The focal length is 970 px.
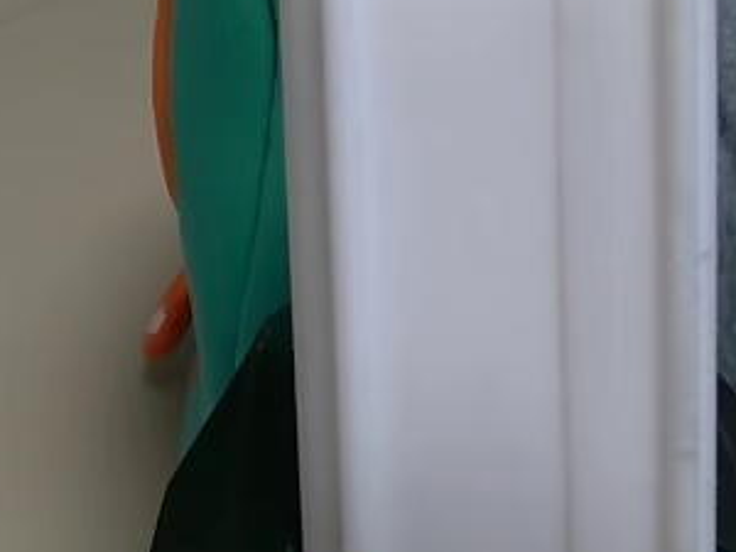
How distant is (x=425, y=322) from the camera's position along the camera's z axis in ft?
0.226

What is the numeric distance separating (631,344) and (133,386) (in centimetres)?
32.9

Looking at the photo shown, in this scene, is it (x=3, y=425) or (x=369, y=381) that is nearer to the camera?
(x=369, y=381)

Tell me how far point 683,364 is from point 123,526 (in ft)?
0.939

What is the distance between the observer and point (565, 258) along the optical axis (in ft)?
0.226

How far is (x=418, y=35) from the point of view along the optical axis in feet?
0.222

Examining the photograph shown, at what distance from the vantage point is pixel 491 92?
6.8 centimetres

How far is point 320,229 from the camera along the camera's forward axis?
6.9 centimetres

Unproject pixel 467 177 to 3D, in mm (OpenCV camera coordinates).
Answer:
(7, -7, 68)

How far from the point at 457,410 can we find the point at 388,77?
2.4 cm

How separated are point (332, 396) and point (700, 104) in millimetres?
34

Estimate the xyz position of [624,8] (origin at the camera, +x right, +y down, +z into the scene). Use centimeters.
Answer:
(1.8, -1.9, 6.8)

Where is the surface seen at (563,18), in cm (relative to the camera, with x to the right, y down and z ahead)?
(1.4, -1.8, 6.8)

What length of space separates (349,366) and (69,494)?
0.290m

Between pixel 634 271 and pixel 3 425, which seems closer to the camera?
pixel 634 271

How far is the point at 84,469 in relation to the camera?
341 mm

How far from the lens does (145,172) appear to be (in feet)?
1.636

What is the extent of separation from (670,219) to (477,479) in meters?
0.023

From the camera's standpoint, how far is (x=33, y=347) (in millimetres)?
386

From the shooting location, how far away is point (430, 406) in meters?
0.069
